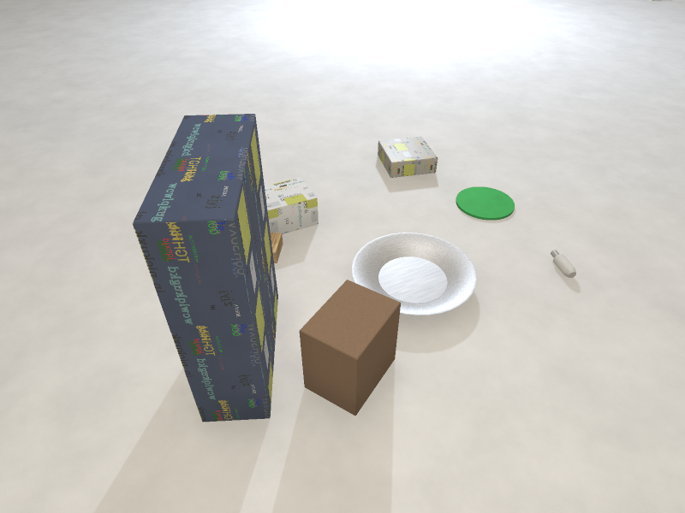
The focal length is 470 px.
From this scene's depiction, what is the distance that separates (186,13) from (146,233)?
161.2 cm

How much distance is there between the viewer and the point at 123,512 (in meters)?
0.38

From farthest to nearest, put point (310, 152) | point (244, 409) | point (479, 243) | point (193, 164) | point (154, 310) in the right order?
1. point (310, 152)
2. point (479, 243)
3. point (154, 310)
4. point (244, 409)
5. point (193, 164)

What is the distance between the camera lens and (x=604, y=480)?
0.40m

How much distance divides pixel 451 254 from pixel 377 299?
197mm

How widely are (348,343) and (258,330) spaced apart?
77 mm

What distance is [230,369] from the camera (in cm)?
39.0

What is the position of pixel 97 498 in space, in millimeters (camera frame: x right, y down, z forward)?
(-199, 197, 386)

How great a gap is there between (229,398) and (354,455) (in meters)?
0.12

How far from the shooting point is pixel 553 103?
1.01 m

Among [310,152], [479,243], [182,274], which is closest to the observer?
[182,274]

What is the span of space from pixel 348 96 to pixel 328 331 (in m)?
0.76

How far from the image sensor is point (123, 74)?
115.5 centimetres

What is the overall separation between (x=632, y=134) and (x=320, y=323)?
2.603 ft

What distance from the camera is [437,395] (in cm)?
45.9

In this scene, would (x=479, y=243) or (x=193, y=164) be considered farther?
(x=479, y=243)

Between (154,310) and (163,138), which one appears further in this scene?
(163,138)

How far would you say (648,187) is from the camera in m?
0.75

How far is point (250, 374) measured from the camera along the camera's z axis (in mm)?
396

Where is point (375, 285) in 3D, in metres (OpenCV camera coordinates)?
(0.039, 0.034, 0.567)

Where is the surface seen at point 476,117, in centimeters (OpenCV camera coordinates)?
(27.0, -28.0, 95.6)

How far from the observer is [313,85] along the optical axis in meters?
1.10

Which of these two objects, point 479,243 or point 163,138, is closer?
point 479,243
